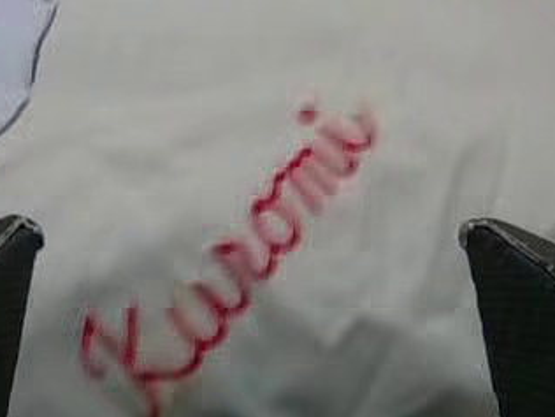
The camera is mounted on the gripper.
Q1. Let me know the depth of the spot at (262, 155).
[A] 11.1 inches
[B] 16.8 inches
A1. A

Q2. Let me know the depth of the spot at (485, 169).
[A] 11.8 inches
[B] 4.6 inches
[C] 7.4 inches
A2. A

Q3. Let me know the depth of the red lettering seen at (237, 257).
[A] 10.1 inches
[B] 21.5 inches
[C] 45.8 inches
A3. A

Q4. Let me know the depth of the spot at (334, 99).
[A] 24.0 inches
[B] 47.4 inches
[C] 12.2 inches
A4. C

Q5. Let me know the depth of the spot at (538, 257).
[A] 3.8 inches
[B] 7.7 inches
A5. A

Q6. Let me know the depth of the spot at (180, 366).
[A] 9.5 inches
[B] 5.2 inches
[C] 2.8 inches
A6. A

